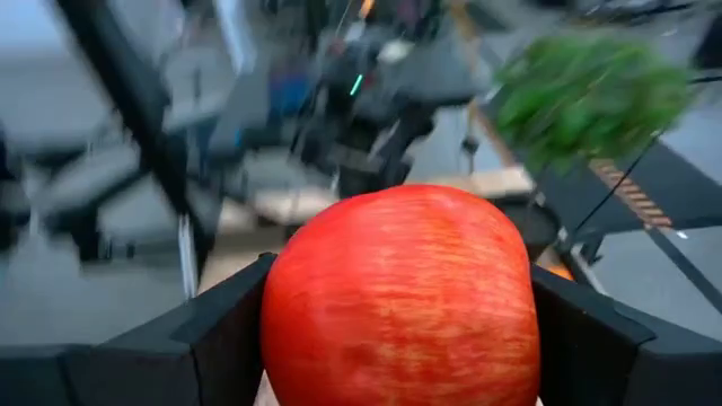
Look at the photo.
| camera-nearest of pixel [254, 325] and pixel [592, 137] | Pixel [254, 325]. |
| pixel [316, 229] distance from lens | 8.6 centimeters. |
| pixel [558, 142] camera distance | 45.5 centimeters. |
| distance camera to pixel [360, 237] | 7.8 centimeters. |
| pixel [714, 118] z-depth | 254.2 centimeters. |
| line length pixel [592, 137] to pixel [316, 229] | 46.2 centimeters. |
